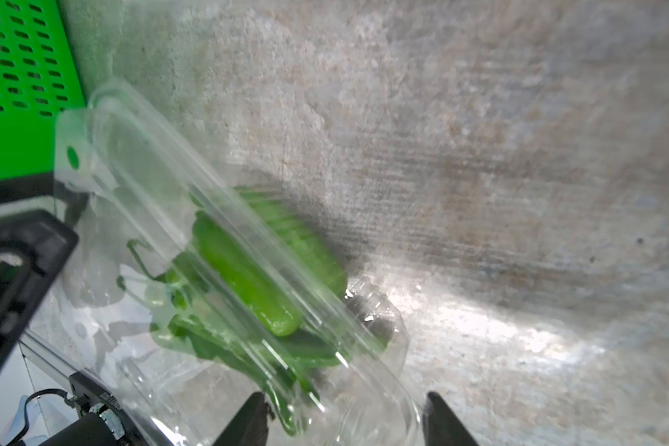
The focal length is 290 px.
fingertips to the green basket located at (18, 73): 27.2 centimeters.
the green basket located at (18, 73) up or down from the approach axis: Up.
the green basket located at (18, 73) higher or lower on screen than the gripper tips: Higher.
